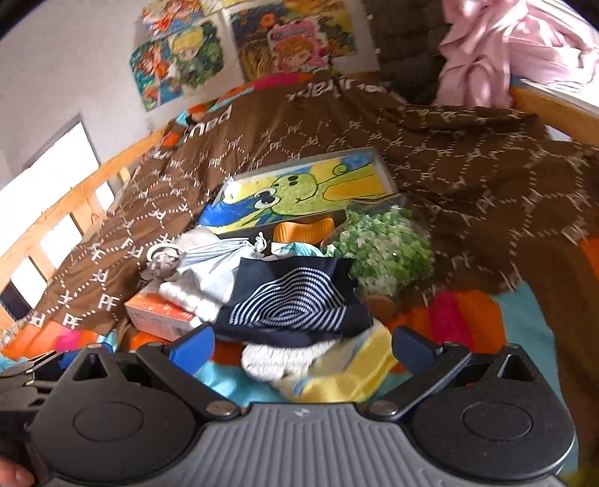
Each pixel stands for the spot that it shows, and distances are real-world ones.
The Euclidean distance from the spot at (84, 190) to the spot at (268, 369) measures 0.752 m.
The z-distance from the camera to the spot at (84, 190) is 0.590 m.
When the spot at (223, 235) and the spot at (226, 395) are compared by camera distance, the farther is the spot at (223, 235).
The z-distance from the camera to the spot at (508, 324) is 0.192 m.
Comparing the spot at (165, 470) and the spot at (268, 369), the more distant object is the spot at (268, 369).
